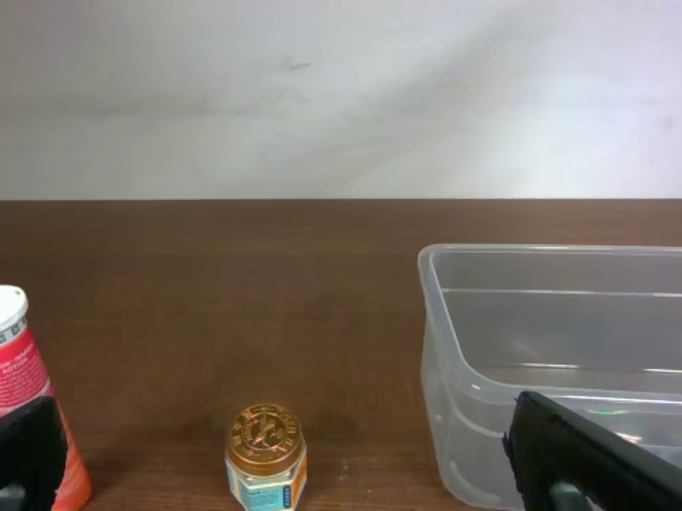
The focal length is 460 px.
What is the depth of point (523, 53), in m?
0.537
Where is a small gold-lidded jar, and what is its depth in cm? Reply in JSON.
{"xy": [266, 442], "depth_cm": 23.8}
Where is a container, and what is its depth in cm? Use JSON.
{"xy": [594, 325], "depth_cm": 31.5}
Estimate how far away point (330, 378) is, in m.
0.347
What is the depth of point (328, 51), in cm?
55.4
